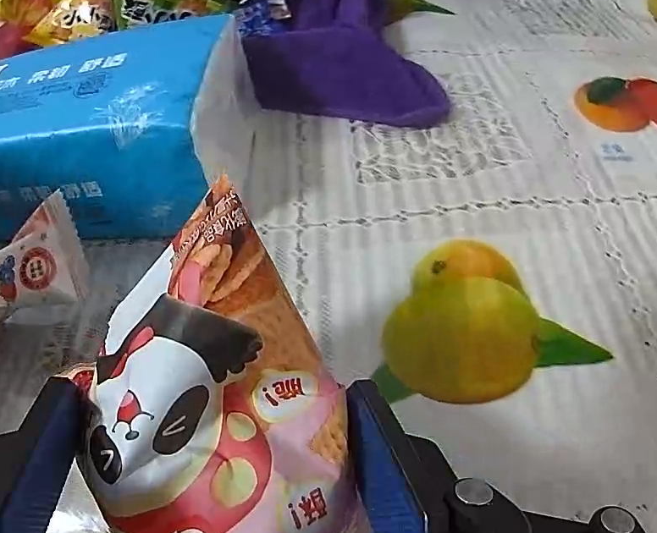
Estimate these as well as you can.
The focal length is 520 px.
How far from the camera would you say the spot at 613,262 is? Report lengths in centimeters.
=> 17 cm
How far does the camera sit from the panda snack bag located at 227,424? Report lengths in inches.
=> 4 in
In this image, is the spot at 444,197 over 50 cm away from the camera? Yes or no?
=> no
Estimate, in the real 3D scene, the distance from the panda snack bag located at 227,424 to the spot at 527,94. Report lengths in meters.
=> 0.22 m
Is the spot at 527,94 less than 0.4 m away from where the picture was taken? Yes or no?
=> yes
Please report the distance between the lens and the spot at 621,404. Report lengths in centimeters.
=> 14 cm
